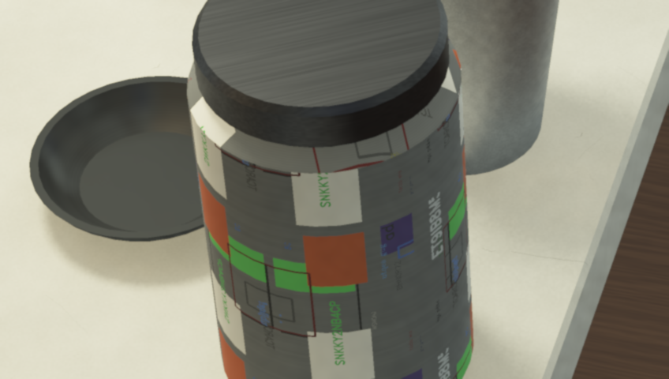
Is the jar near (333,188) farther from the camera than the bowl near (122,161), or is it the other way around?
The bowl.
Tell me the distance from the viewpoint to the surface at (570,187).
977 millimetres.
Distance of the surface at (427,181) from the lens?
840 millimetres.
